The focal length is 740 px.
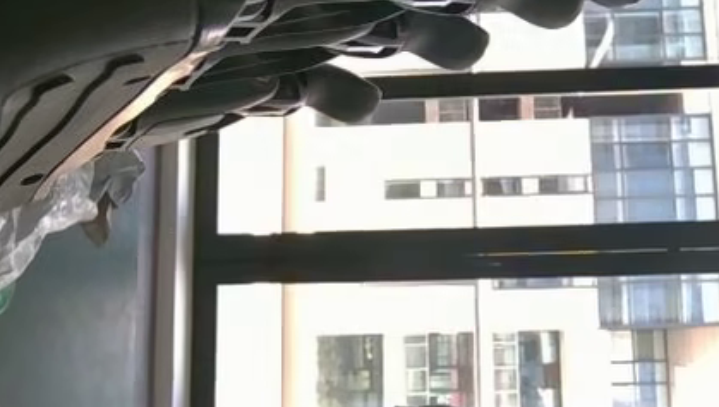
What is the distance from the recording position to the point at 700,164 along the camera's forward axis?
2007 millimetres

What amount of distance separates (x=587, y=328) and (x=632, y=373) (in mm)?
173

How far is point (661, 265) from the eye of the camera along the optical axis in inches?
77.59

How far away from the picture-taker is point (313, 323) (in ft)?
7.357

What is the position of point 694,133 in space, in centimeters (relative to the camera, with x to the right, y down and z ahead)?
(95.6, -20.2, 203.3)

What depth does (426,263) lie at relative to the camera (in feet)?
7.019

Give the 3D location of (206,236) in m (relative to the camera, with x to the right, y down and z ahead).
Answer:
(-0.438, 0.098, 2.215)

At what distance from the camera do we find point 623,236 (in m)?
2.013

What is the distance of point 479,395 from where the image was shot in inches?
81.43

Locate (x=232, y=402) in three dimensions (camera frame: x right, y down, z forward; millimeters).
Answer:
(-357, 570, 2127)

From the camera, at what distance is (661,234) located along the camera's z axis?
6.495ft

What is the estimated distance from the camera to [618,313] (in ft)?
6.591

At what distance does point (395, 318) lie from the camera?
7.150 feet

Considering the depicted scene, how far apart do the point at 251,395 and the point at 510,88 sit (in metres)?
1.182
